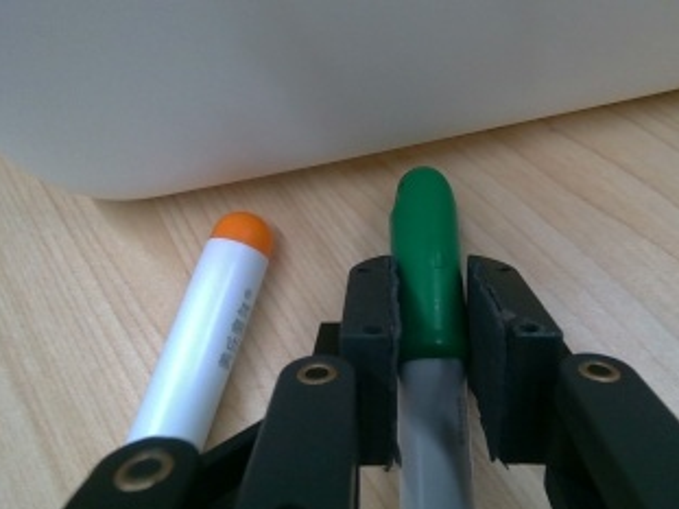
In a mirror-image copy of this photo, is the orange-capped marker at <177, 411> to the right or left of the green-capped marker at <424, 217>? Right.
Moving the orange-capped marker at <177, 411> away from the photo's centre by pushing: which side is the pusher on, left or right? Right.
